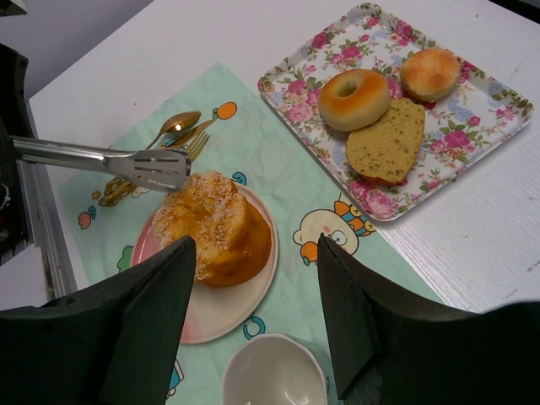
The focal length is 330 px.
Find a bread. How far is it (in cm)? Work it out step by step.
Location: (355, 97)
Opposite edges: (319, 111), (388, 88)
Apparent size = sqrt((388 - 319)**2 + (111 - 88)**2) = 73 px
Physical size ~ 8.4 cm
Depth = focal length * physical size / apparent size = 330 * 8.4 / 73 = 38.0 cm
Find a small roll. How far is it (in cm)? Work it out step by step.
Location: (432, 72)
Opposite edges: (410, 94), (451, 53)
Apparent size = sqrt((451 - 410)**2 + (94 - 53)**2) = 58 px
Physical size ~ 6.6 cm
Depth = focal length * physical size / apparent size = 330 * 6.6 / 58 = 37.6 cm
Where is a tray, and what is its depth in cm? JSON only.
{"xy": [484, 113], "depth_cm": 37.8}
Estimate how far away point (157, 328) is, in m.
0.10
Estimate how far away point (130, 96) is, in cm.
61.2
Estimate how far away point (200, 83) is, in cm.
56.1
